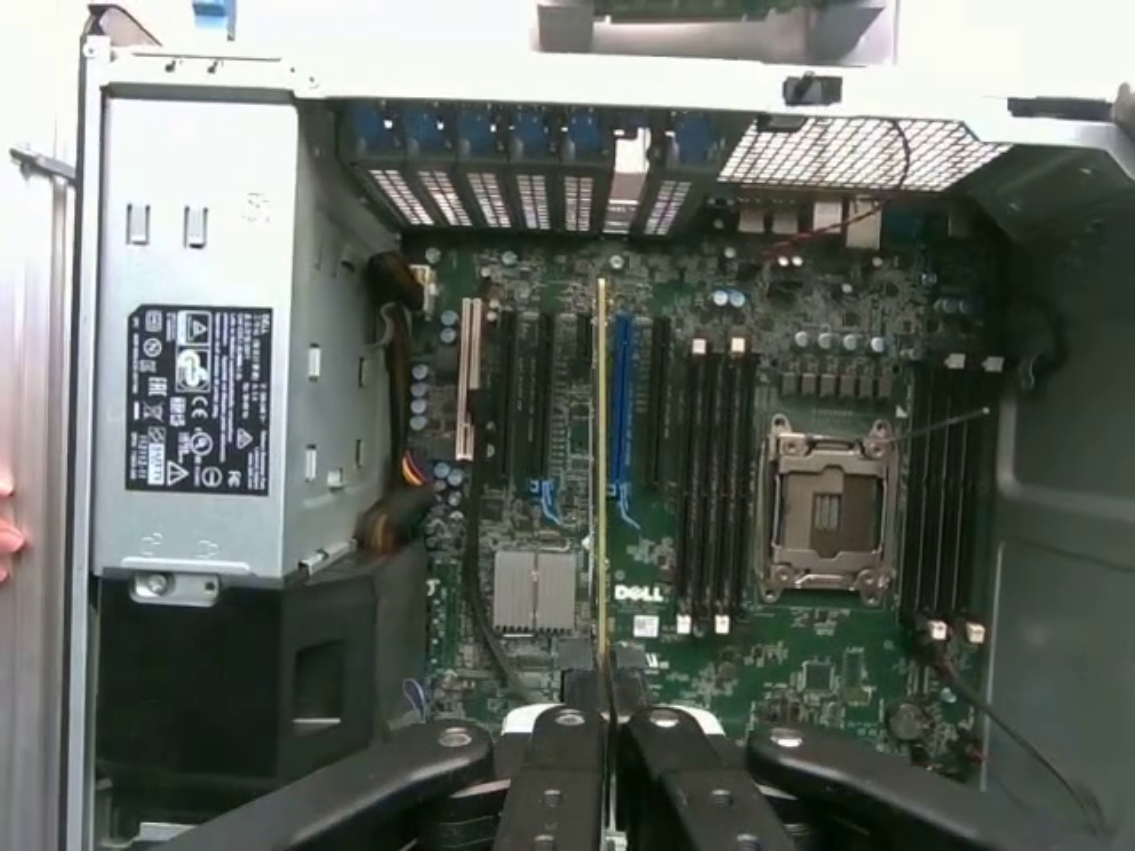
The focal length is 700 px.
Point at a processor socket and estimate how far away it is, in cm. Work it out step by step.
Pixel: (834, 488)
Edges: (825, 590), (832, 437)
Apparent size = sqrt((832 - 825)**2 + (590 - 437)**2) = 153 px
Real size ~ 8.3 cm
Depth = focal length * real size / apparent size = 700 * 8.3 / 153 = 38.0 cm
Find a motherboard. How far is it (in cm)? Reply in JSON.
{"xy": [777, 479], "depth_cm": 37.8}
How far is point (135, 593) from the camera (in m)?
0.239
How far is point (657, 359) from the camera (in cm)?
37.2
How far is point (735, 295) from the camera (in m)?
0.372
